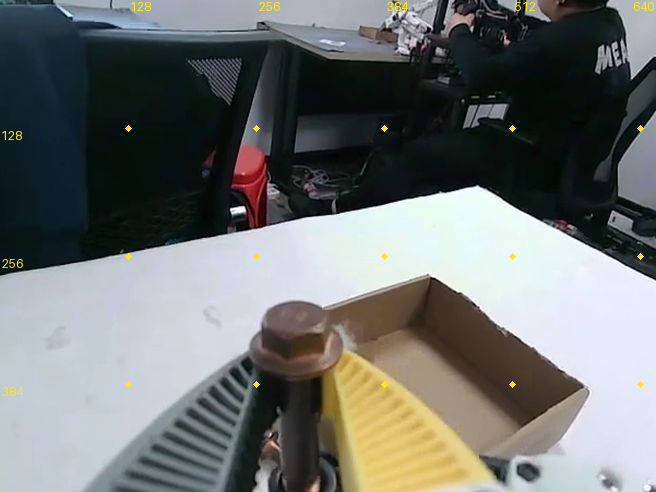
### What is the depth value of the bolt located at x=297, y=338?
roughly 105 mm

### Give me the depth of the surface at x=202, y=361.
roughly 367 mm

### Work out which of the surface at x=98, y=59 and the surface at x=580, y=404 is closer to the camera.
the surface at x=580, y=404

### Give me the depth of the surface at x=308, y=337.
roughly 106 mm

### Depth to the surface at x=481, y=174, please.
roughly 1650 mm

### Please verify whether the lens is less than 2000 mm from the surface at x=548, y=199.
yes

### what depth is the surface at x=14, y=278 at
roughly 421 mm

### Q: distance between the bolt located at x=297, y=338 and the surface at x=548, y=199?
roughly 1649 mm

